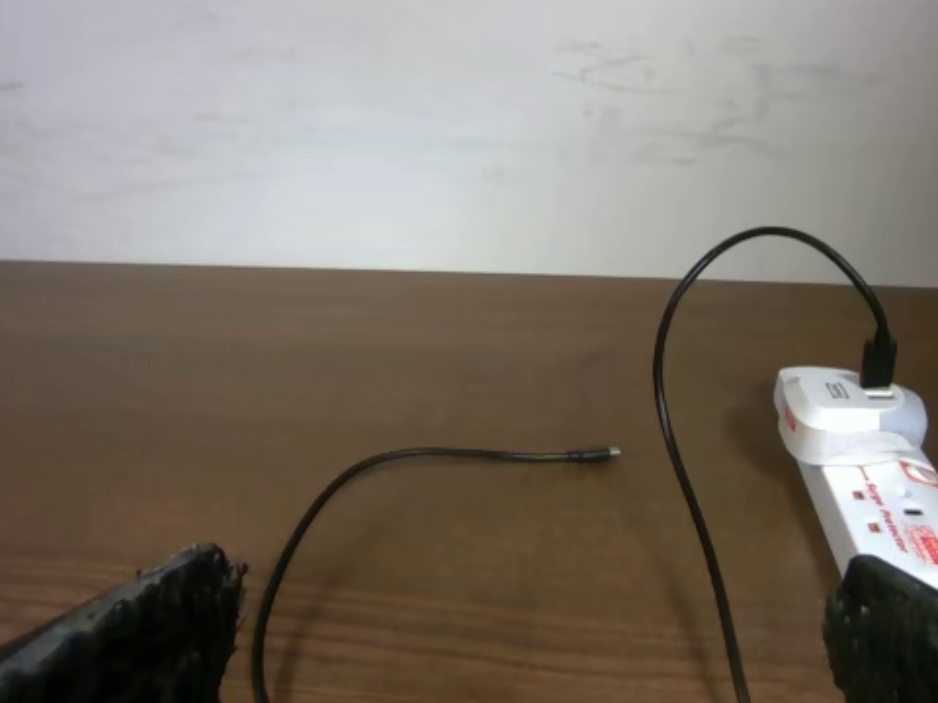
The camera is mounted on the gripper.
**Question:** What left-right shift would put the TCP in line with the white adapter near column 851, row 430? Answer in centimetres. No need to be exact.
**Answer:** Right: 16 centimeters

**Question:** Suppose you drive the end effector forward by 29 centimeters. Would you still come up short of the white adapter? True or false?
**Answer:** False

